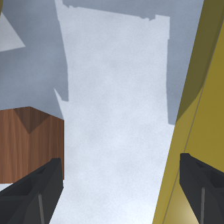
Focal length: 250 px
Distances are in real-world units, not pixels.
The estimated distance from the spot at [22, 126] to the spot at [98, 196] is 7 centimetres.
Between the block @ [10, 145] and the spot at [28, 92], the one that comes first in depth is the block @ [10, 145].
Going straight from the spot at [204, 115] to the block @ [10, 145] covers 87 centimetres.
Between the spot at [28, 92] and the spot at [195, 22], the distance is 15 centimetres.
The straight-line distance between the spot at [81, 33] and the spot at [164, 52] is 7 centimetres.
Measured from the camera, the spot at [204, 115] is 93 centimetres away.
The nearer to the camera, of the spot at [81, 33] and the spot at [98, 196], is the spot at [98, 196].
